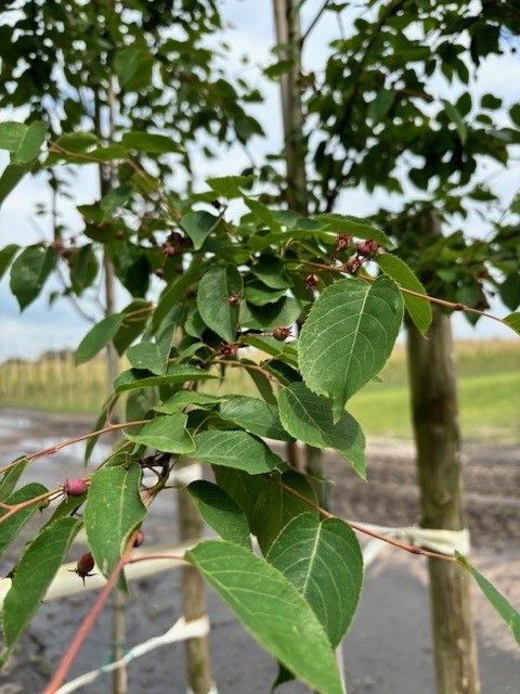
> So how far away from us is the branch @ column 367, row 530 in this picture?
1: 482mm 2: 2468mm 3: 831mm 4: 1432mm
1
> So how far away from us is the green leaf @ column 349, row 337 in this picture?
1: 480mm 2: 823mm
1
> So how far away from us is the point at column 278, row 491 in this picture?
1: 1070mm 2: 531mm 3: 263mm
2
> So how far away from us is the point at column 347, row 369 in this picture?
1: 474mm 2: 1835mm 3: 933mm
1
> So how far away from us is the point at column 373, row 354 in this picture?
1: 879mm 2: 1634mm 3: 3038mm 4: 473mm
4
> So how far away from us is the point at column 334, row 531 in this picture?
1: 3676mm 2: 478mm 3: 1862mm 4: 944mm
2
